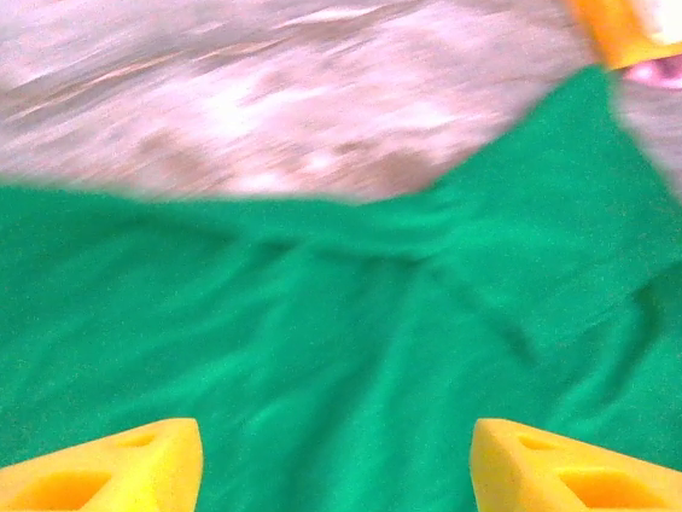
### The spot at pixel (645, 301) is how far from the camera?
28.7 cm

### Please tell me the depth of the spot at pixel (219, 295) as seen from the camera.
20.2 cm

### Where along the depth axis is the spot at pixel (66, 319), counting from the camera?
17.9 cm

### Need depth of the spot at pixel (10, 213) from the camera.
18.2 cm

### is the spot at pixel (403, 288) more distant from the lens than the spot at pixel (275, 454)
yes

### the depth at the spot at pixel (425, 330)?
23.3 cm

### Could you tell me how far apart the spot at pixel (645, 301) and the spot at pixel (66, 319) really are?
30.9 cm

